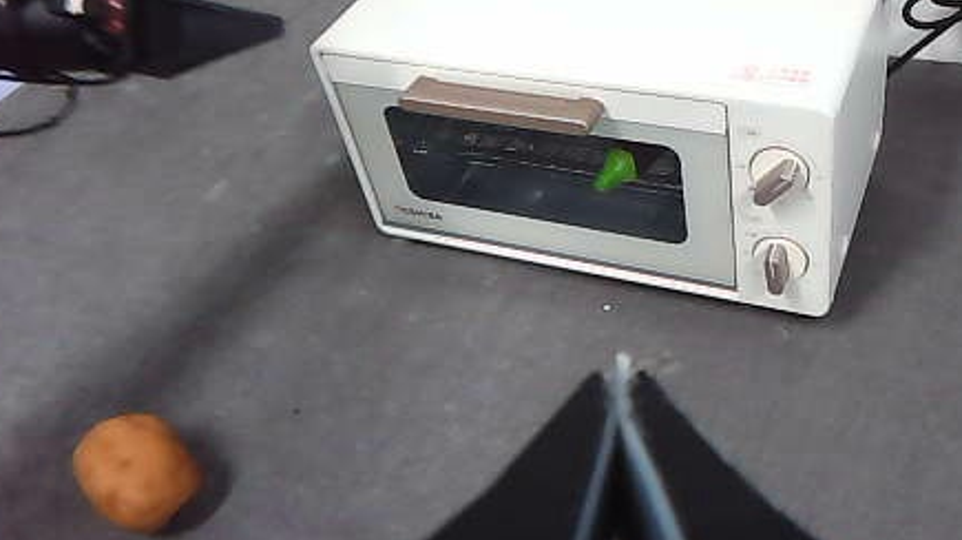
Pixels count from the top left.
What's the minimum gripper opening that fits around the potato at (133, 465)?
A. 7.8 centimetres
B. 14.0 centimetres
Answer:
A
